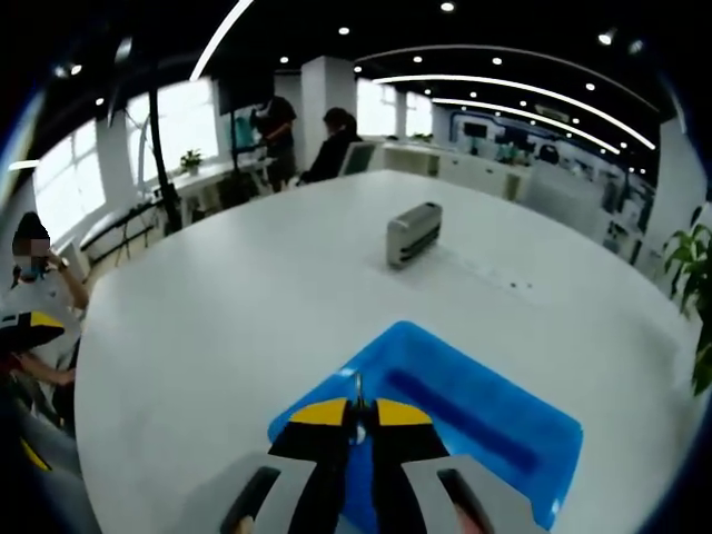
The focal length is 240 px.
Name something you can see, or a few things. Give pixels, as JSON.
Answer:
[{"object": "thin metal tweezers", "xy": [359, 391]}]

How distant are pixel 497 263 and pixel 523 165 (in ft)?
15.040

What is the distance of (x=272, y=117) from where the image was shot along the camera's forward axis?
1.643 metres

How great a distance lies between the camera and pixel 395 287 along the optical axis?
28.7 cm

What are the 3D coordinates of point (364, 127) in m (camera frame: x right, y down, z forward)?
(0.091, -3.067, 3.903)

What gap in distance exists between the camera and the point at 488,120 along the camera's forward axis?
3.811m

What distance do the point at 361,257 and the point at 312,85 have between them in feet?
11.658

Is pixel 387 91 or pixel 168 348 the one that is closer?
pixel 168 348

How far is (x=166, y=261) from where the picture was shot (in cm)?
35.4

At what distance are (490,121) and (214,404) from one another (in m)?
6.084

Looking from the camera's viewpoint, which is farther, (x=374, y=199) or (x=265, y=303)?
(x=374, y=199)

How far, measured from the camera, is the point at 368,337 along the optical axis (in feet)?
0.735

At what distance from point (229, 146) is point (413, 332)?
5.639ft

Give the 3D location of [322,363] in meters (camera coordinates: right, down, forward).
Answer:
(-0.034, 0.071, 0.200)

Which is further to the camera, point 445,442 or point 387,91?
point 387,91

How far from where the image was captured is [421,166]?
2.976m

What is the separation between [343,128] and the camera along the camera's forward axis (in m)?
1.288

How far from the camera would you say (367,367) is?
0.503ft
